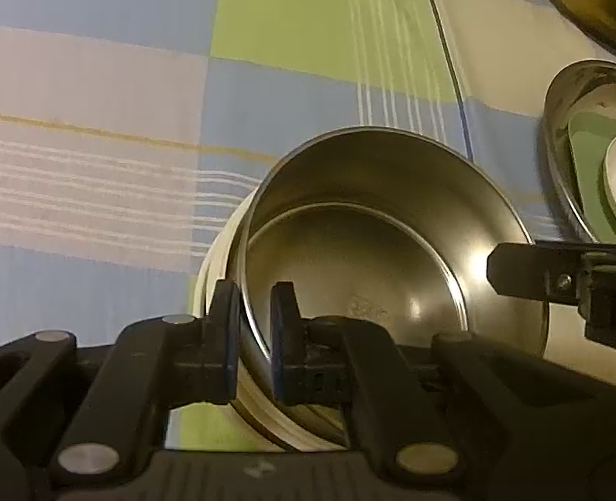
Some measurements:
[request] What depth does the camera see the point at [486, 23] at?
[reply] ~43.3cm
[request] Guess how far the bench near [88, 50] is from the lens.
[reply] ~31.6cm
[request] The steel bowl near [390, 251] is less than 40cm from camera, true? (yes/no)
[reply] Yes
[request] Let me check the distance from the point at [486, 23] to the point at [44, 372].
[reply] ~44.7cm
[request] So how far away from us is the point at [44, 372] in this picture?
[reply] ~8.3cm
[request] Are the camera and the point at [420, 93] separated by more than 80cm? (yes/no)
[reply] No
